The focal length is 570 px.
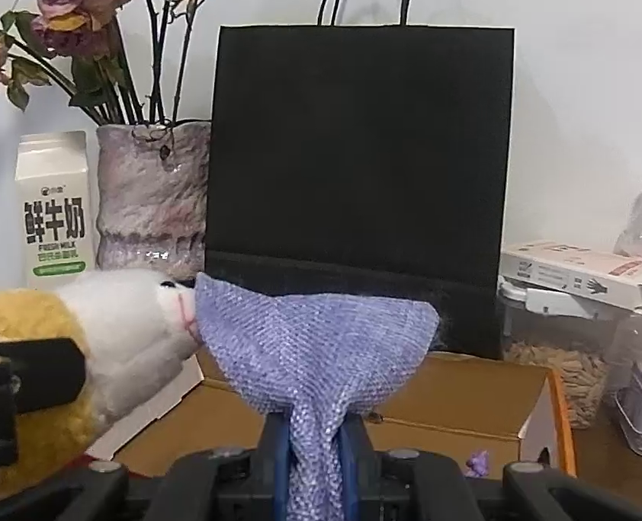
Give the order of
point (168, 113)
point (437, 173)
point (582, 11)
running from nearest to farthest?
1. point (437, 173)
2. point (582, 11)
3. point (168, 113)

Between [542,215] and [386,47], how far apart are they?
8.92 inches

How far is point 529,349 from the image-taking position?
1.470 feet

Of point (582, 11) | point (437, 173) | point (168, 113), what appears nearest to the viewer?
point (437, 173)

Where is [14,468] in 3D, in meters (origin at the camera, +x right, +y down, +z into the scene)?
(-0.086, 0.057, 0.134)

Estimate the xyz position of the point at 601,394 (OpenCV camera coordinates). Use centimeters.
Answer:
(24.4, 11.3, 43.8)

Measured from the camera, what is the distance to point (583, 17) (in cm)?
46.1

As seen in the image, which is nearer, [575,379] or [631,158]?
[575,379]

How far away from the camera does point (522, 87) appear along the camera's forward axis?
1.629 feet

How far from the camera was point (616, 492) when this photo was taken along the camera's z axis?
0.355m

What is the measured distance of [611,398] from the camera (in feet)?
1.546

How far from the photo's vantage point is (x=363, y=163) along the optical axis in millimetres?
443

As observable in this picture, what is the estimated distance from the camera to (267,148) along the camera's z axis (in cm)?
46.5

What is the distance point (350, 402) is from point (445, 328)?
0.320 meters

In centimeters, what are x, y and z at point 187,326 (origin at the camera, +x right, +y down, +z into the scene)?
(-4.8, 2.3, 19.9)

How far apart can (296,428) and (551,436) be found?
0.271 meters

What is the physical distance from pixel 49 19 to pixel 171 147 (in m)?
0.157

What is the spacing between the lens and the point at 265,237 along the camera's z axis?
0.479 m

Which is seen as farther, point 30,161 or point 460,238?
point 30,161

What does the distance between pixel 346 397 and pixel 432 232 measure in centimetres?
31.1

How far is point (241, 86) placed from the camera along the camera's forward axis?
0.461 m

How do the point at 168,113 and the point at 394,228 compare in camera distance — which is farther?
the point at 168,113

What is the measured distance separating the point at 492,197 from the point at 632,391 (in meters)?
0.214
